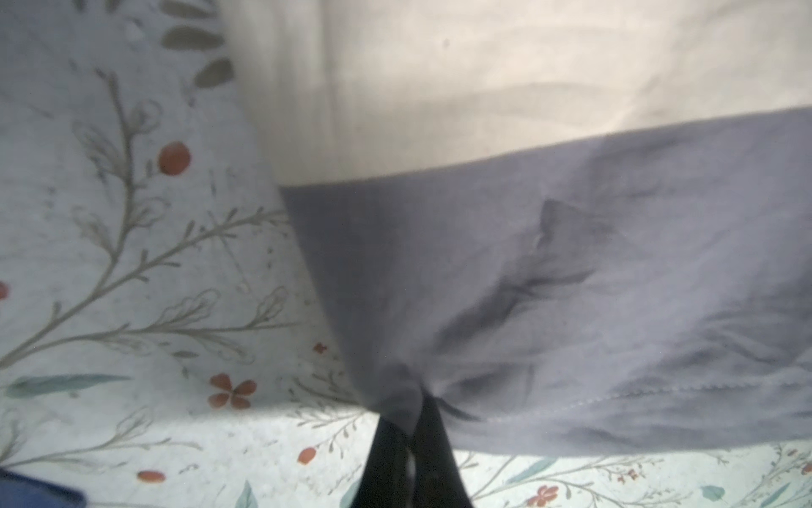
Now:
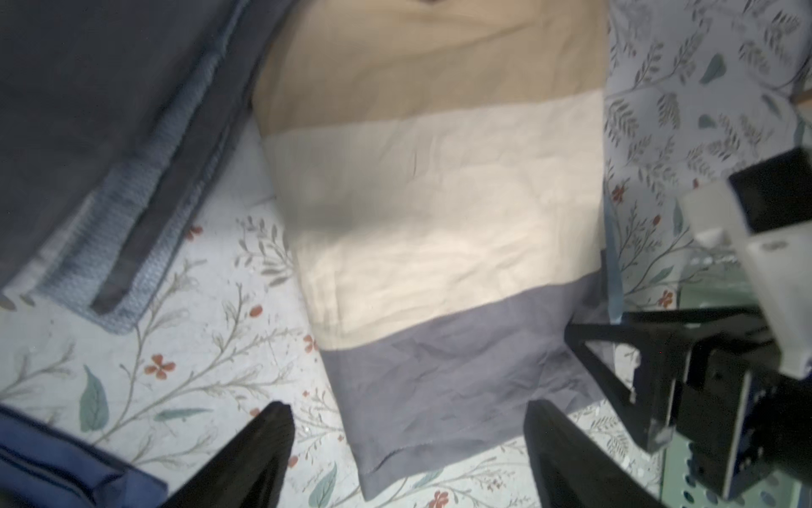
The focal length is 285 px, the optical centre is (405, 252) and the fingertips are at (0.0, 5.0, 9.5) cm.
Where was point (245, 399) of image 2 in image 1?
[195, 357]
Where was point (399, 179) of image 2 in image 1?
out of view
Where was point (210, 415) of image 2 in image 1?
[129, 386]
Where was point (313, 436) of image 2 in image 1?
[340, 418]
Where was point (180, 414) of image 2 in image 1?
[61, 385]
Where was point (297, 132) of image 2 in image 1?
out of view
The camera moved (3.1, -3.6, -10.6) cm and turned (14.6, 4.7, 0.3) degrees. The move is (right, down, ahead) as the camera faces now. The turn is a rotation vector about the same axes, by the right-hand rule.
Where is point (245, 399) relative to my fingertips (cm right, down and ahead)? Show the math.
Same point in image 1: (195, 357)
Lens distortion: small
Corrected for the turn = (195, 357) rotated by (-14.6, -4.7, -0.3) degrees = (121, 464)
Disparity in x = 121 - 245 = -124 px
Pixels from centre = 121 - 405 = -284 px
Depth = (focal length · move right - pixels from centre · move ahead) / disparity = (285 · 3.1 - (-284) · (-10.6)) / (-124) = (883.5 - 3010.4) / (-124) = -2126.9 / (-124) = 17.2 cm
Right of the camera ≈ -9.7 cm
Down from the camera ≈ 8.3 cm
Offset = (right, down, depth) - fingertips = (-9.7, 8.3, 17.2) - (0.0, 5.0, 9.5) = (-9.7, 3.3, 7.7) cm
Between the fingers? no
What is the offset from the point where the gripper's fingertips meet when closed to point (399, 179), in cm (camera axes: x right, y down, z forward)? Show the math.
Same point in image 1: out of view, so can't triangulate
Estimated depth ≈ 15.9 cm
Right of the camera ≈ -0.3 cm
Down from the camera ≈ -3.8 cm
Offset = (right, down, depth) - fingertips = (-0.3, -3.8, 15.9) - (0.0, 5.0, 9.5) = (-0.3, -8.8, 6.4) cm
Between the fingers? no
